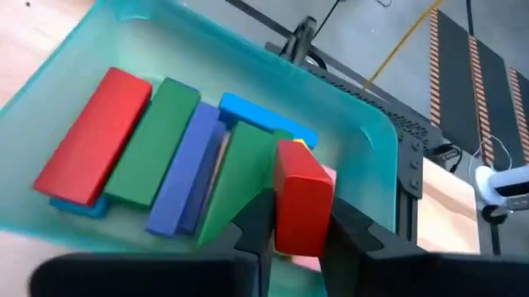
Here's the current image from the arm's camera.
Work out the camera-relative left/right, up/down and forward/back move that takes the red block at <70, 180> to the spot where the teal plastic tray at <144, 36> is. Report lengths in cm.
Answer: 2 centimetres right, 8 centimetres up and 3 centimetres forward
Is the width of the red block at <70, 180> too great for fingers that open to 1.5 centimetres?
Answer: yes
